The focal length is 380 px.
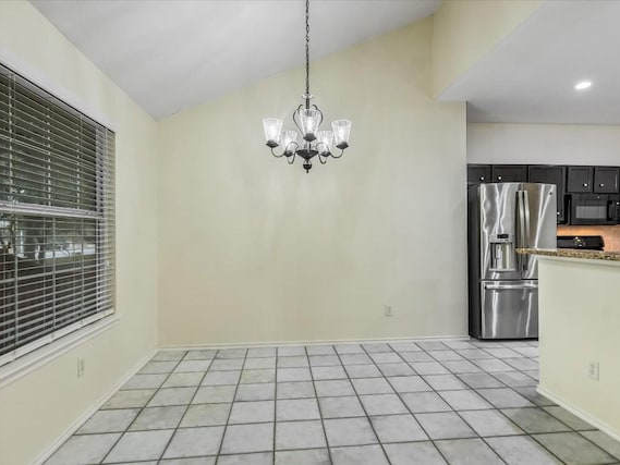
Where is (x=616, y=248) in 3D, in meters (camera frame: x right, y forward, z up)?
(4.32, 5.23, -0.23)

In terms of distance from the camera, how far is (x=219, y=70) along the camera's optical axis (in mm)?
3639

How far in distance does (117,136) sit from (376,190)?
264cm

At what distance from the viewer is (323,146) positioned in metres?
3.35

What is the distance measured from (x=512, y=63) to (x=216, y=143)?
9.82 ft

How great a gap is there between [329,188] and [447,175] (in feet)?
4.57

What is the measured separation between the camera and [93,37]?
8.28 feet

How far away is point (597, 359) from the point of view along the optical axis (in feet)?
7.96

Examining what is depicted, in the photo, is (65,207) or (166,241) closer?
(65,207)

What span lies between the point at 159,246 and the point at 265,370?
1.78 meters

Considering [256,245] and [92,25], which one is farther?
[256,245]

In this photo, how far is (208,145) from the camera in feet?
13.7

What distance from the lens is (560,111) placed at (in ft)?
15.3

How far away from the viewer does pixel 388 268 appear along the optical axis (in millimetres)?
4351

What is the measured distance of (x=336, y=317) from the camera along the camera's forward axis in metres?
4.32

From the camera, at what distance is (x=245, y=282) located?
13.9 ft

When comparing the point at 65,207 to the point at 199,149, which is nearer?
the point at 65,207

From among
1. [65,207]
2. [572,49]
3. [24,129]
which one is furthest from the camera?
[572,49]

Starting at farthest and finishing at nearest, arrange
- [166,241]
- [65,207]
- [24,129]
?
1. [166,241]
2. [65,207]
3. [24,129]

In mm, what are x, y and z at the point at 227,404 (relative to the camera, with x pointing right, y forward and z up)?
(-610, 2825, -1273)

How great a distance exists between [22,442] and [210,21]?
2930 mm

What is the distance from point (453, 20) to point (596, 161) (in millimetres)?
3208

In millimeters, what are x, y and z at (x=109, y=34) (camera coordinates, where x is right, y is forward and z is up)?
(-1328, 2556, 1316)
